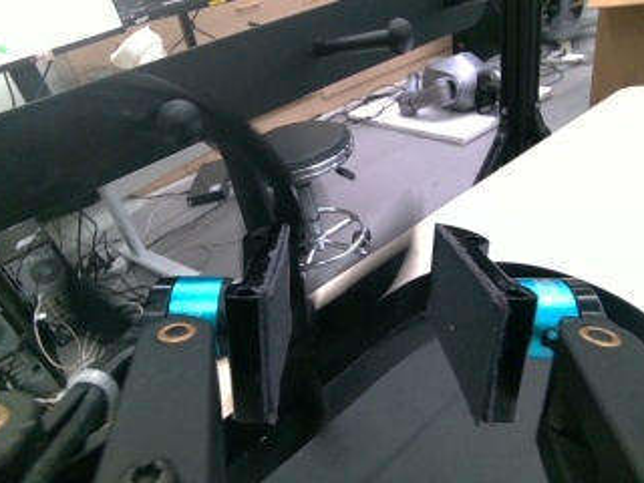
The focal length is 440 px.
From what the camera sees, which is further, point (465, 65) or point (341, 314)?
point (465, 65)

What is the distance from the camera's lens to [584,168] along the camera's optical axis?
40.0 centimetres

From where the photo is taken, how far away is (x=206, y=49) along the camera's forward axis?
125mm

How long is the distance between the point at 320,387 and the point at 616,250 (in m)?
0.224

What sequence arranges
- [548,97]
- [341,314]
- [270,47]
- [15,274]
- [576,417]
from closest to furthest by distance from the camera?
[576,417]
[270,47]
[341,314]
[15,274]
[548,97]

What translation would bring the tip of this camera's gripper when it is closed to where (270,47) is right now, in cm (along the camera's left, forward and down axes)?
(2.5, 2.3, -6.8)

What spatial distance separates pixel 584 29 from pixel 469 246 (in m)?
3.813

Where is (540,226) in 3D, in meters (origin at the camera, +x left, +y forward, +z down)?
(-0.171, 0.341, -0.012)

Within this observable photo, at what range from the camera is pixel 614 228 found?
319 mm

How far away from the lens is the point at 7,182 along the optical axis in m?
0.104

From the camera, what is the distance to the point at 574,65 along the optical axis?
103.46 inches

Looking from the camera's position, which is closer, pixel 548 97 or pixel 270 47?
pixel 270 47

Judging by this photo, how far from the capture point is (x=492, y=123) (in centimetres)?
211.7

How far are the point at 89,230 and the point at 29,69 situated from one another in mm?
945

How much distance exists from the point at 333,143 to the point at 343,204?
774 millimetres

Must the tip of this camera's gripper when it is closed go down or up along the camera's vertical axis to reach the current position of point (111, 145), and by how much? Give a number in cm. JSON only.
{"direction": "up", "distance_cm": 3.3}

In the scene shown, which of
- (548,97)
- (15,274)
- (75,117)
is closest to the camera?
(75,117)

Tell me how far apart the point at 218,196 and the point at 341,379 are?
200.4cm

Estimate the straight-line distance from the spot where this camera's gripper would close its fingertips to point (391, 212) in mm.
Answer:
1665

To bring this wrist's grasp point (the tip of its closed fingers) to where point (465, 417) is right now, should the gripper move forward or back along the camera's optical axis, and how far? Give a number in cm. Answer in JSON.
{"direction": "forward", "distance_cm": 11.1}

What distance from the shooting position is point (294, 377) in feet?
0.737

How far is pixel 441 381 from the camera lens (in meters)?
0.245

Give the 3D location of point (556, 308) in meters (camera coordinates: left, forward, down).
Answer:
(-0.043, 0.080, 0.012)

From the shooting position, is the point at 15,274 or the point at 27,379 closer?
the point at 27,379

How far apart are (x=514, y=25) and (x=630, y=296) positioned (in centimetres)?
115.8

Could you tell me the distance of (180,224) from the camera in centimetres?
204.7

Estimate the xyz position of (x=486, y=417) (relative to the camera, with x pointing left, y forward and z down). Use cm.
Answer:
(-3.2, 8.6, 3.5)
